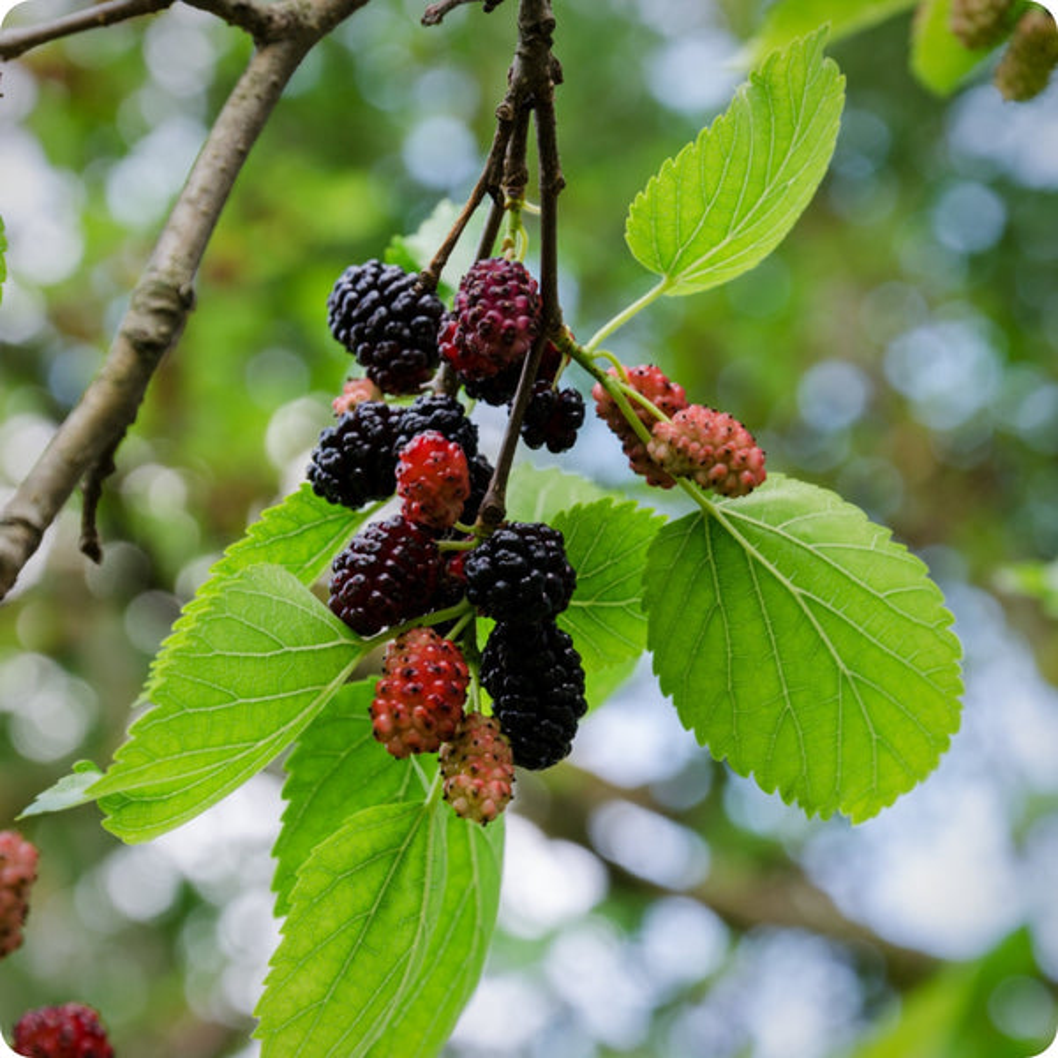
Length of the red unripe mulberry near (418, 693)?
0.018 metres
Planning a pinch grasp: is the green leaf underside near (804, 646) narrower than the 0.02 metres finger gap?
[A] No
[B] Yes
[A] No
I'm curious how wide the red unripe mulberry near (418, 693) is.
0.012 metres
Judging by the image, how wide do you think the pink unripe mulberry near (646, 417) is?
0.013 metres
